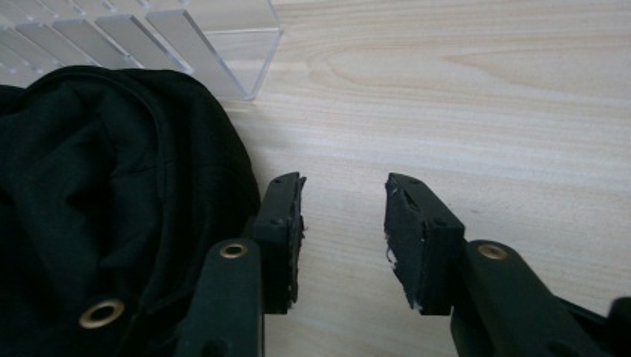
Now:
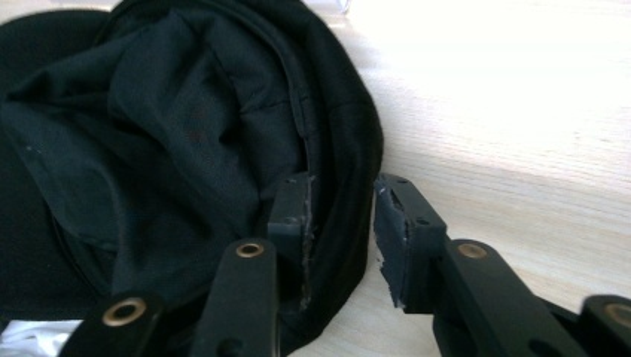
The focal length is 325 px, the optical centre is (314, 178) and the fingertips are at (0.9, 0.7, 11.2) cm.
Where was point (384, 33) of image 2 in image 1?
[290, 117]
